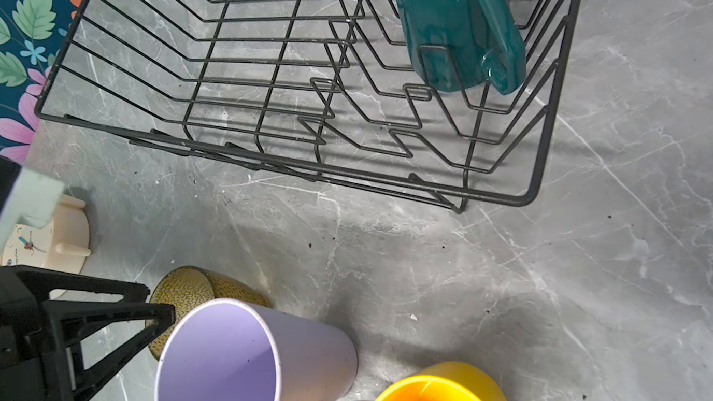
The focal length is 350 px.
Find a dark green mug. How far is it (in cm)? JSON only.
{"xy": [466, 48], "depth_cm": 25.2}
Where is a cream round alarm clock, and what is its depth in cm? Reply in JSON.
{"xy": [52, 247], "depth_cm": 40.6}
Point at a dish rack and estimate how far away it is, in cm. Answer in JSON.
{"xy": [234, 48], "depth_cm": 43.2}
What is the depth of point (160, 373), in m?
0.202
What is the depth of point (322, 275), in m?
0.330
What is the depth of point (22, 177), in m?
0.192
